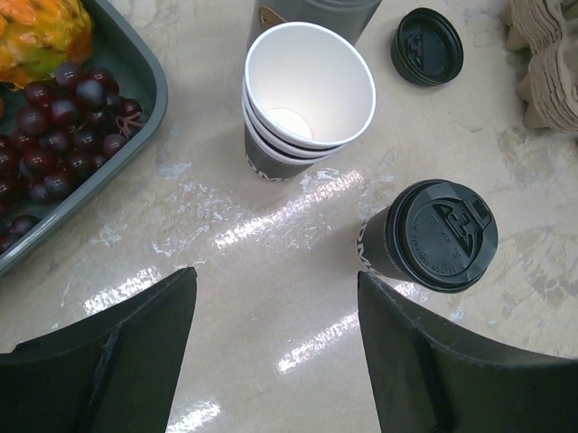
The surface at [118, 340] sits 3.2 inches from the camera.
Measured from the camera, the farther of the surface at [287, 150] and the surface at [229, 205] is the surface at [229, 205].
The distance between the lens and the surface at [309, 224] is 14.5 inches.
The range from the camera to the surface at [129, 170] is 13.2 inches.
